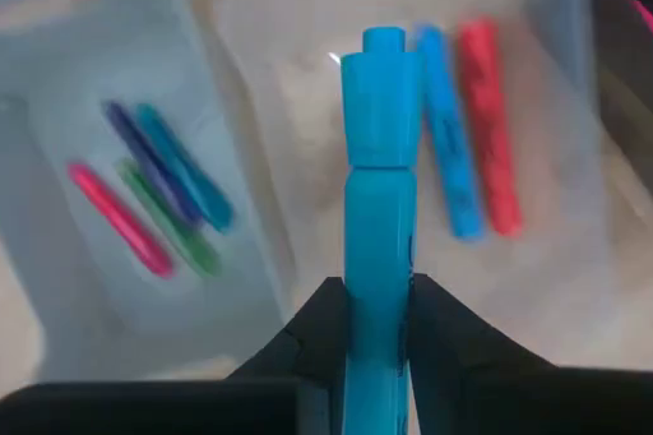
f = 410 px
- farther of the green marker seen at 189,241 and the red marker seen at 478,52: the green marker
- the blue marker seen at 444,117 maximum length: 12.0 centimetres
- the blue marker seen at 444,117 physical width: 1.9 centimetres
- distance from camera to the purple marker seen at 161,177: 24.8 centimetres
